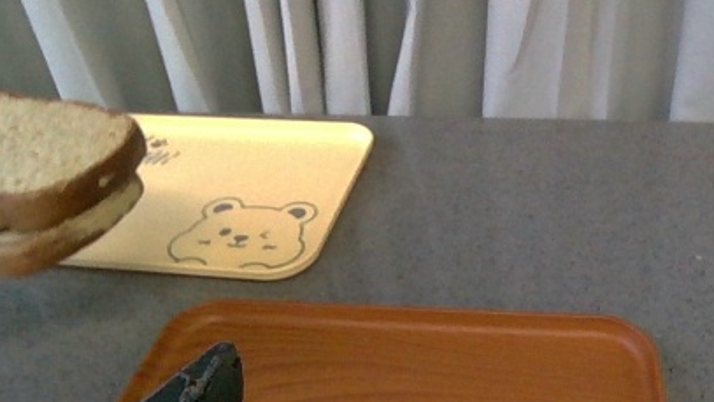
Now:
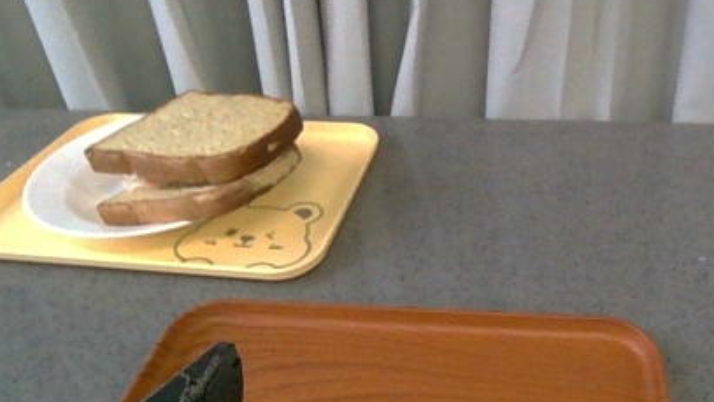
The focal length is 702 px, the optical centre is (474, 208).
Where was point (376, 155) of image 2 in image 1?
[371, 154]
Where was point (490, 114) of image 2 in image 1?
[487, 113]
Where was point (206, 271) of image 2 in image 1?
[200, 271]
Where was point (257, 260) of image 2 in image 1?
[250, 260]
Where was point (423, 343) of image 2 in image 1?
[420, 342]
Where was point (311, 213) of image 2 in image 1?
[305, 212]
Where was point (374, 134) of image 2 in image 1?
[369, 133]
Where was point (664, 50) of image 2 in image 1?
[661, 48]
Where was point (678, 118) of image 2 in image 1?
[675, 117]
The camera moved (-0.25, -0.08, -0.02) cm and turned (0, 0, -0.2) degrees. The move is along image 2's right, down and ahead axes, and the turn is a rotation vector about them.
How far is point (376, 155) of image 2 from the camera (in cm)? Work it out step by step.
Same point in image 1: (371, 154)
Lens distortion: small
Corrected for the turn = (371, 154) rotated by (0, 0, 0.2) degrees = (371, 154)
Disparity in x = 371 - 376 = -5 px, too small to triangulate
Estimated depth: about 65.8 cm
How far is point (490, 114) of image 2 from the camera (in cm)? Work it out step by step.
Same point in image 1: (487, 113)
Lens distortion: small
Corrected for the turn = (487, 113) rotated by (0, 0, 0.2) degrees = (487, 113)
Disparity in x = 487 - 490 = -3 px, too small to triangulate
Estimated depth: about 69.6 cm
